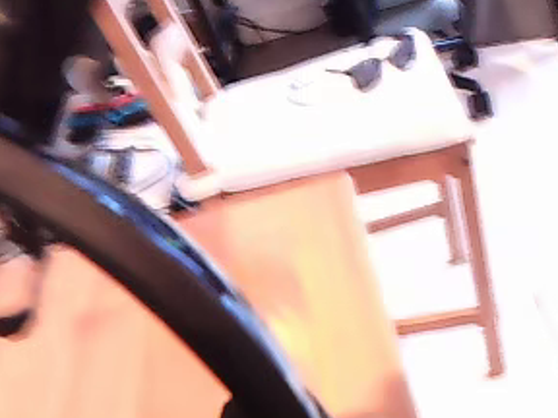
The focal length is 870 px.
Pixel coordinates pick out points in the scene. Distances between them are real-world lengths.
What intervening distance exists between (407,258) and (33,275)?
1.295 m

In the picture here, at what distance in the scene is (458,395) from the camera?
143.6 centimetres

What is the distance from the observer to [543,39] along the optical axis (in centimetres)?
271.5

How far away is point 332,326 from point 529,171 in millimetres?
1693

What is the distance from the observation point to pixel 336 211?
54.6cm

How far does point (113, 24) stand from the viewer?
4.173ft

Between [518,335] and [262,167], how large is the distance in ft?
1.951

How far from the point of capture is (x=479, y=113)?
7.751 ft

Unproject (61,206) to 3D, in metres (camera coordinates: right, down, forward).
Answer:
(-0.023, 0.000, 0.095)

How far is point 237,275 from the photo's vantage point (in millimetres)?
509

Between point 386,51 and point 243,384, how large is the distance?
4.680 ft

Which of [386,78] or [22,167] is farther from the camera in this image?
[386,78]

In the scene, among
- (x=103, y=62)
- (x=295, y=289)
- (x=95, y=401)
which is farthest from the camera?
(x=103, y=62)

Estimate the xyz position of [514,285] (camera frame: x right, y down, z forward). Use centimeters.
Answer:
(45.0, 14.6, 165.5)

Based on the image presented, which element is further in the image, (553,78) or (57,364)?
(553,78)

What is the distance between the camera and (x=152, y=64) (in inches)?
52.47

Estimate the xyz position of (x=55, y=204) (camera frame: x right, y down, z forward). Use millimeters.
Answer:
(-24, 0, 95)

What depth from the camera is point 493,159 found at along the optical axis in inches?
84.10

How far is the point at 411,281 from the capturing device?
172.3cm

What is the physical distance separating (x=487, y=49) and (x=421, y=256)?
1.176 meters

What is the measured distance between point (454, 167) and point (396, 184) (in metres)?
0.084

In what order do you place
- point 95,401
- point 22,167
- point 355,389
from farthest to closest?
point 95,401 → point 355,389 → point 22,167

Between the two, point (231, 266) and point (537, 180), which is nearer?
point (231, 266)
